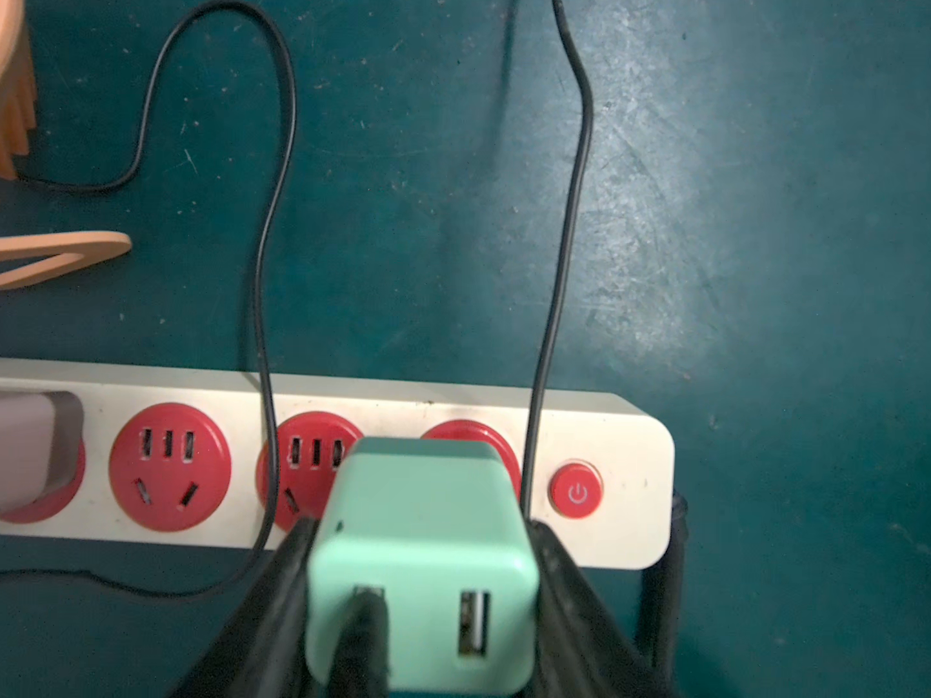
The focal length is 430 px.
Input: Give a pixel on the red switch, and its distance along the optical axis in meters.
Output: (576,492), 0.130 metres
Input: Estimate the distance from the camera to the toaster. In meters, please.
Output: There isn't a toaster in this view.
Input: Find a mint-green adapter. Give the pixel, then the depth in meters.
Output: (421,593), 0.073 metres
